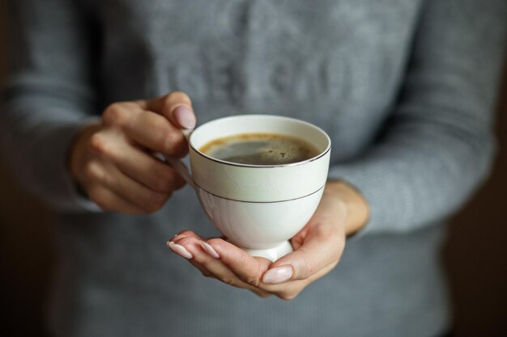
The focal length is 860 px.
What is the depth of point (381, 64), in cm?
76.7
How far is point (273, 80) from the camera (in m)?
0.75
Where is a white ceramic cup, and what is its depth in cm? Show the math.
Position in the image: (257, 187)
Opposite edges: (191, 134), (306, 221)
Size in pixels = sqrt((306 - 191)^2 + (221 - 134)^2) = 144 px
Real size ≈ 9.0 cm
Depth = focal length * real size / size in pixels = 860 * 9.0 / 144 = 53.8 cm
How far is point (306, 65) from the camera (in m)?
0.74
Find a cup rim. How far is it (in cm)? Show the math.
Position in the image: (263, 166)
Opposite edges: (189, 143), (330, 143)
Size in pixels = 330 - 189 = 141 px
Real size ≈ 8.8 cm
Depth = focal length * real size / size in pixels = 860 * 8.8 / 141 = 53.7 cm
